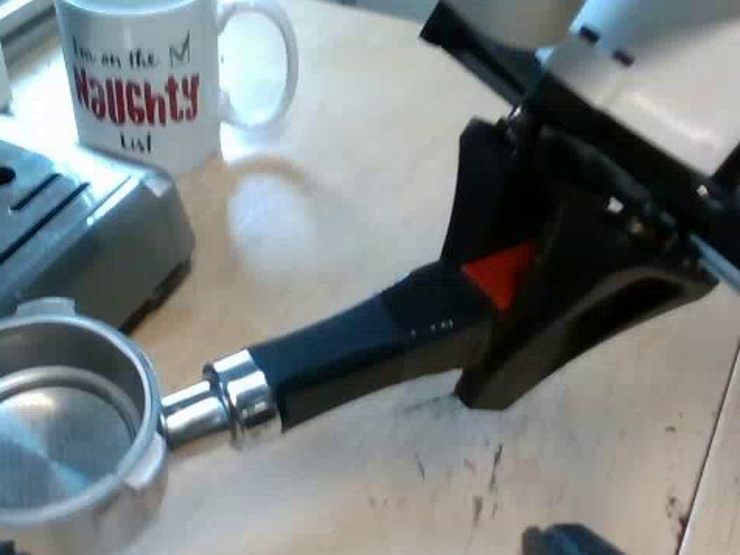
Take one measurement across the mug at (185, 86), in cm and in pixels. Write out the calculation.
True span ≈ 12.1 cm
Edge pixels: (70, 86), (296, 86)
Span in the image = 296 - 70 = 226 px
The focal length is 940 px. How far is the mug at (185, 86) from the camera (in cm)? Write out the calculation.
Distance = focal length × true span / span in the image = 940 × 12.1 / 226 = 50.3 cm
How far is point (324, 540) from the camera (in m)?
0.352
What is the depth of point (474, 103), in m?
0.574
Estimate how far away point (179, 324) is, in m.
0.436
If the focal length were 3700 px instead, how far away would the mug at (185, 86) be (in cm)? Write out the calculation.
Distance = focal length × true span / span in the image = 3700 × 12.1 / 226 = 198.1 cm
